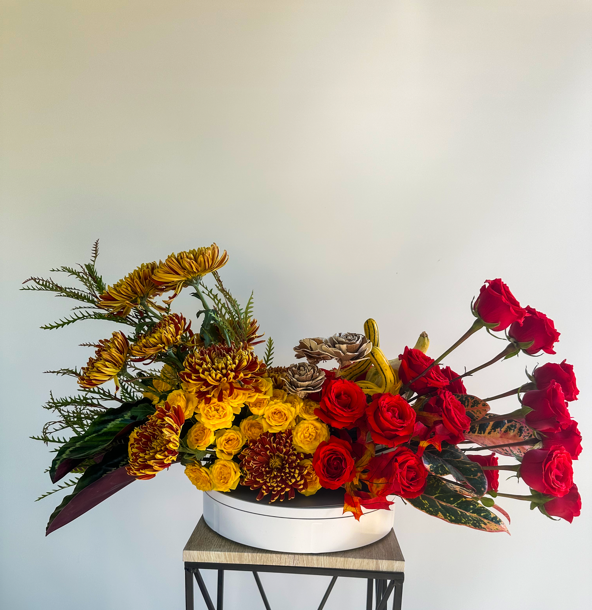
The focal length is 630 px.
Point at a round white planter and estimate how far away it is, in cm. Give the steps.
Location: (293, 522)
Edges: (203, 514), (390, 529)
Size in pixels = sqrt((390 - 203)**2 + (529 - 514)**2) = 188 px
Real size ~ 23.8 cm
Distance from the camera = focal length * real size / size in pixels = 630 * 23.8 / 188 = 79.8 cm
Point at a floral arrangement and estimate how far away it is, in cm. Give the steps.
Location: (300, 404)
Edges: (57, 370), (577, 438)
Size in pixels = sqrt((577 - 57)**2 + (438 - 370)**2) = 524 px
Real size ~ 65.5 cm
Distance from the camera = focal length * real size / size in pixels = 630 * 65.5 / 524 = 78.8 cm
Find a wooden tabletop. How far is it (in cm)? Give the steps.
Location: (261, 557)
Edges: (184, 548), (403, 559)
Size in pixels = sqrt((403 - 184)**2 + (559 - 548)**2) = 219 px
Real size ~ 28.2 cm
Distance from the camera = focal length * real size / size in pixels = 630 * 28.2 / 219 = 81.1 cm
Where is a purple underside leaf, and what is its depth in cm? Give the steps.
Location: (91, 497)
Edges: (45, 532), (126, 472)
Size in pixels = sqrt((126 - 45)**2 + (532 - 472)**2) = 101 px
Real size ~ 12.3 cm
Distance from the camera = focal length * real size / size in pixels = 630 * 12.3 / 101 = 76.7 cm
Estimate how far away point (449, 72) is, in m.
1.087
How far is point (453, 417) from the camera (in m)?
0.730
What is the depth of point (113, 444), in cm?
81.2
